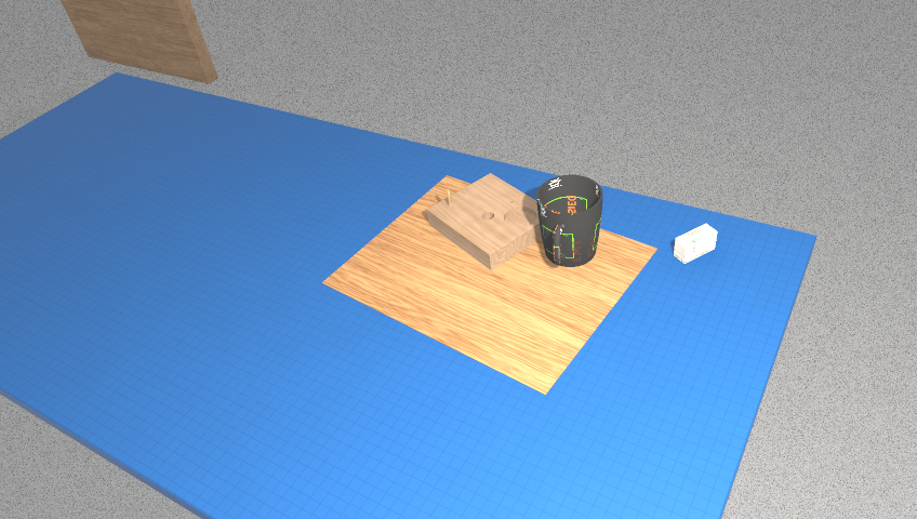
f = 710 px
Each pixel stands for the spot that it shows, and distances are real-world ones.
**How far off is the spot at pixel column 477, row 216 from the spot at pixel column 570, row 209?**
141 millimeters

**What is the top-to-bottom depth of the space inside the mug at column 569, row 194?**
97 millimeters

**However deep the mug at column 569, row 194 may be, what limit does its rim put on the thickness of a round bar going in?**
84 millimeters

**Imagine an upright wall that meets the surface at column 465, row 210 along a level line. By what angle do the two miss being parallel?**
90°

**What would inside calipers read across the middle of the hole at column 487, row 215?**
20 millimeters

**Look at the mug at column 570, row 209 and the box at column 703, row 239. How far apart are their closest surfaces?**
105 millimeters

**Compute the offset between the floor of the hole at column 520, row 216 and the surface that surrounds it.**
9 millimeters

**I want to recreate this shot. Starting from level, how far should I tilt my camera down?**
41°

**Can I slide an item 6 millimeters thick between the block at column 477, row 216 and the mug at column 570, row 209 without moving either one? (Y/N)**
Y

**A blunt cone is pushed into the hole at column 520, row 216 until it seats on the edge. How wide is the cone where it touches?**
50 millimeters

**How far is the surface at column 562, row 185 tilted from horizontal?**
88°

